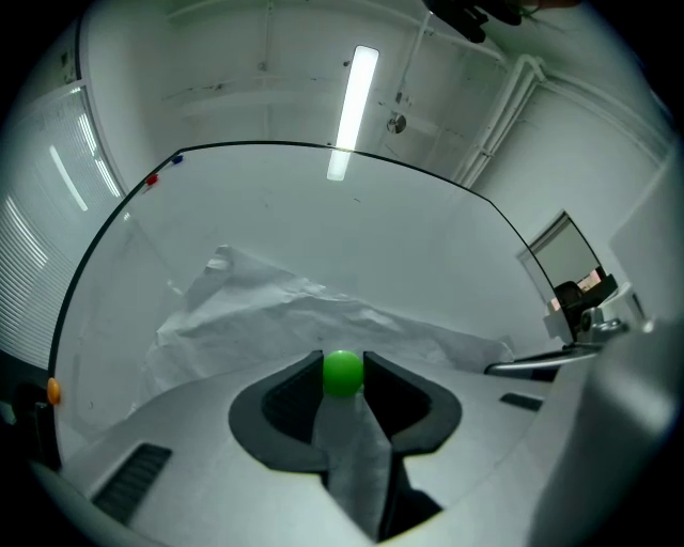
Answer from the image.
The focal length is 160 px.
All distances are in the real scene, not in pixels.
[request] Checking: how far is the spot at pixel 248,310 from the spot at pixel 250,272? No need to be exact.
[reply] 3 centimeters
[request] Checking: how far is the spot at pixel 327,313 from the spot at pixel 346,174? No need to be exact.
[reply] 27 centimeters
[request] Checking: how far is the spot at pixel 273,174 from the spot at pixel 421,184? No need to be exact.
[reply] 35 centimeters
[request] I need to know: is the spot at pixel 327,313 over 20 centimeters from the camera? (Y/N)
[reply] N
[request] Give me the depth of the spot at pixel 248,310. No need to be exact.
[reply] 11 centimeters
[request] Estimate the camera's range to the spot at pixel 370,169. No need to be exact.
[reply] 33 centimeters
